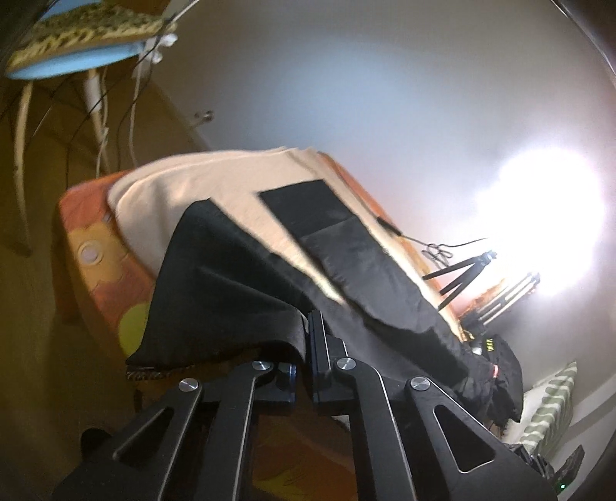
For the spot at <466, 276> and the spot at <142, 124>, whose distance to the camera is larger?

the spot at <142, 124>

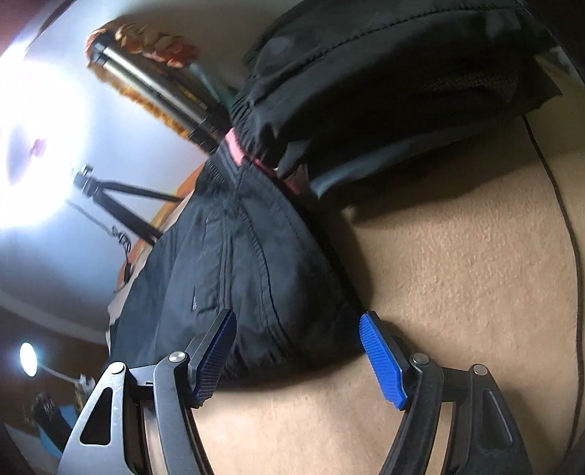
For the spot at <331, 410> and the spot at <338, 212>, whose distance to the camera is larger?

the spot at <338, 212>

